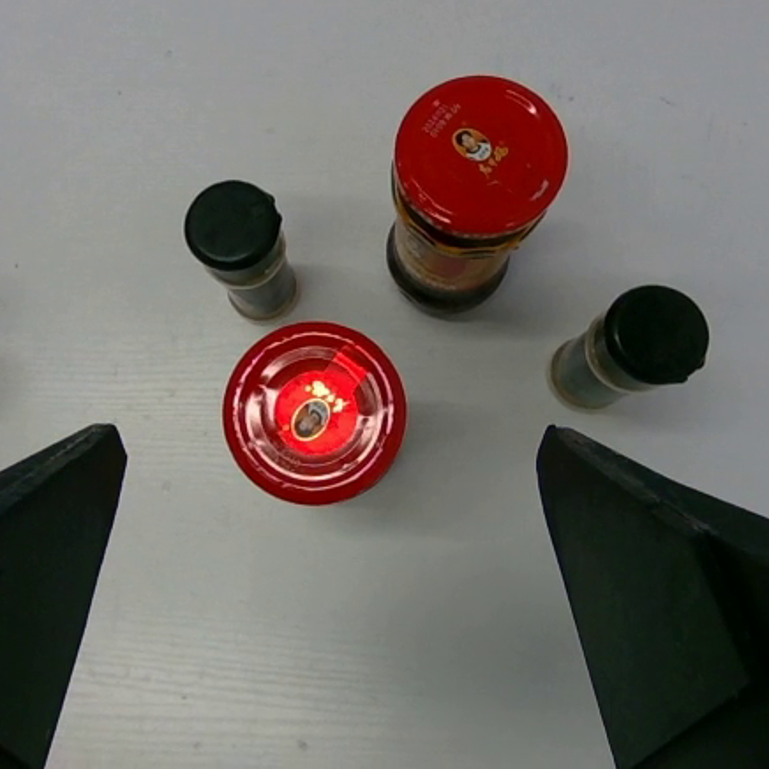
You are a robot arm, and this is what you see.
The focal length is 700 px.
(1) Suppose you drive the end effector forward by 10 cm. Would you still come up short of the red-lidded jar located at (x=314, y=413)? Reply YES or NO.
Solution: NO
